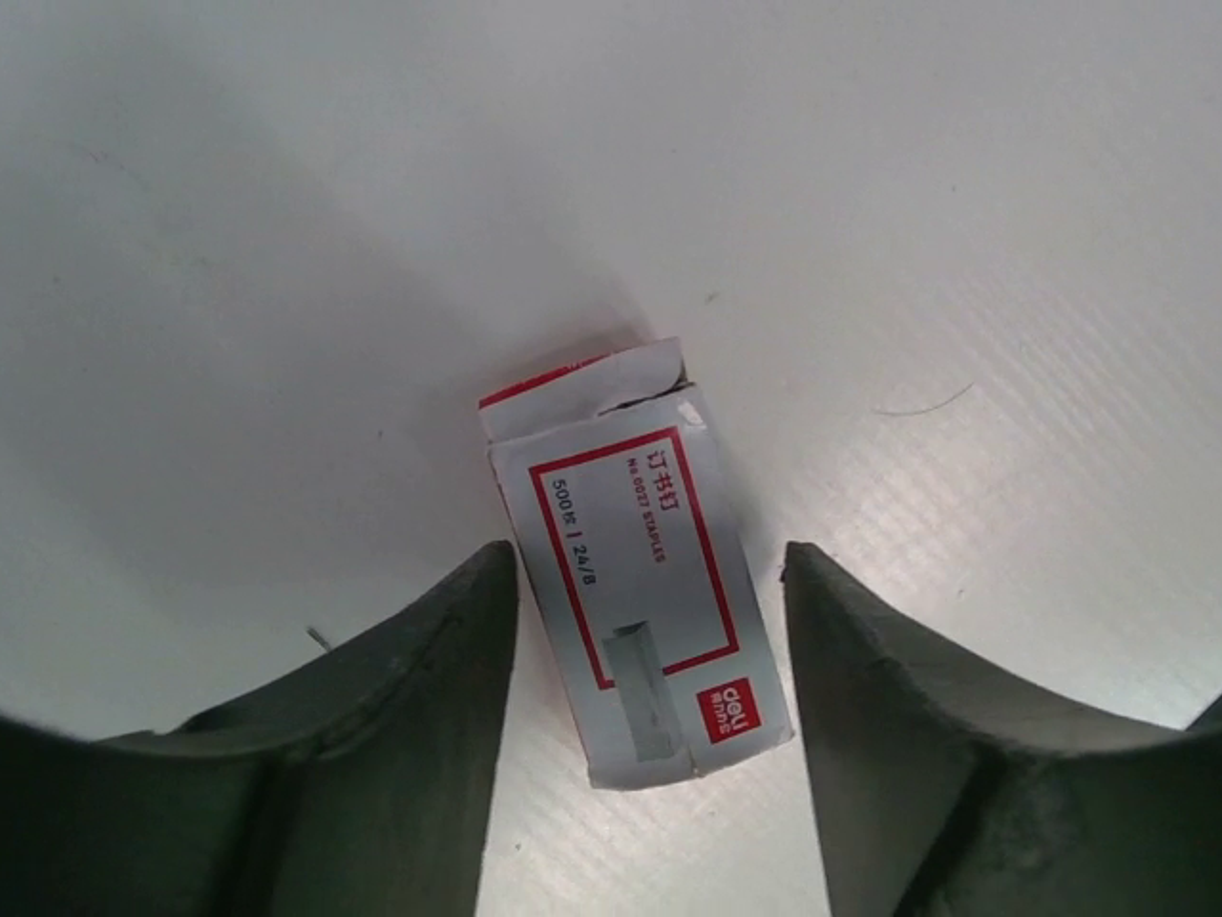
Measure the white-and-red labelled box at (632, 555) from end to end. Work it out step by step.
Actual size ≈ 7.6 cm
Opposite edges: (577, 363), (695, 774)
Size in the image = √((695 − 577)² + (774 − 363)²) = 428 px
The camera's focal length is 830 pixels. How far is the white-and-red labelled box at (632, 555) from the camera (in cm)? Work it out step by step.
Distance = focal length × actual size / size in the image = 830 × 7.6 / 428 = 14.7 cm
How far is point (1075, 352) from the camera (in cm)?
16.0
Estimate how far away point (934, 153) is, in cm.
15.2
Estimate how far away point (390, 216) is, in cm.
14.5
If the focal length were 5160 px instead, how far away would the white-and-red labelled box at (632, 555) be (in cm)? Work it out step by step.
Distance = focal length × actual size / size in the image = 5160 × 7.6 / 428 = 91.6 cm
